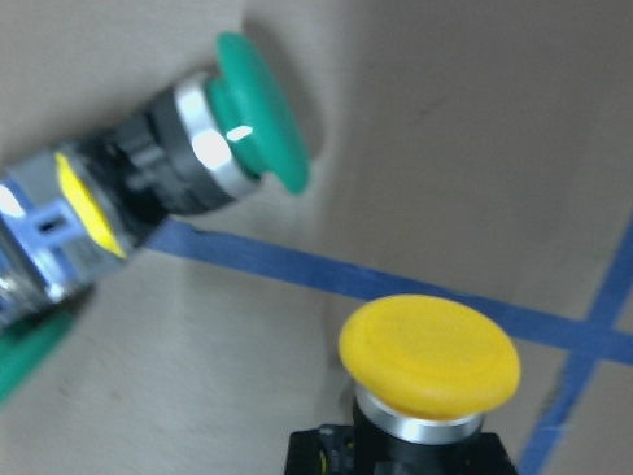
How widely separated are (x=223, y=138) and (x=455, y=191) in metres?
0.068

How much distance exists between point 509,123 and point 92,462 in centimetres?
16.0

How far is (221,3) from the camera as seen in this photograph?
0.147 m

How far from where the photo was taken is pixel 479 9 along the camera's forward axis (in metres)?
0.147

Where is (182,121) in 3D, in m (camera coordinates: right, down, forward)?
(-0.027, -0.024, 0.125)

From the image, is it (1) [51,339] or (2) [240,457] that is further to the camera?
(2) [240,457]

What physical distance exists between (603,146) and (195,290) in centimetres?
11.8

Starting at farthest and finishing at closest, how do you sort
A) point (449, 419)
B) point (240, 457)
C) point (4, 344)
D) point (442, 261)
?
point (240, 457)
point (442, 261)
point (4, 344)
point (449, 419)

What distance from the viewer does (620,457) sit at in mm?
192

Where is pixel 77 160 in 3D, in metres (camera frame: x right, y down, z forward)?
(-0.047, -0.015, 0.120)

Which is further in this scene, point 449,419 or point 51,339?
point 51,339

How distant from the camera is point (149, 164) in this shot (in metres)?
0.126

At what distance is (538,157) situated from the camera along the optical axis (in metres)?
0.159

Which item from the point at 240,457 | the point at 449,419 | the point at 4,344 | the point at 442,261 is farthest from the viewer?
the point at 240,457

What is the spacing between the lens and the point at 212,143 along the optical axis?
0.125 meters

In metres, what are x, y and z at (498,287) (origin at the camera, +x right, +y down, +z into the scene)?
(0.053, 0.014, 0.172)

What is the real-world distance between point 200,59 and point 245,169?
3.9 centimetres

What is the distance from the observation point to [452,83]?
153 mm

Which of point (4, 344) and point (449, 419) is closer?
point (449, 419)

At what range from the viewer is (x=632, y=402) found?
0.607 feet

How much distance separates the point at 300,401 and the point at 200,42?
10.6 centimetres

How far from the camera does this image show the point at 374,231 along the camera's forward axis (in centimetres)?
16.6

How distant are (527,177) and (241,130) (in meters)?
0.081
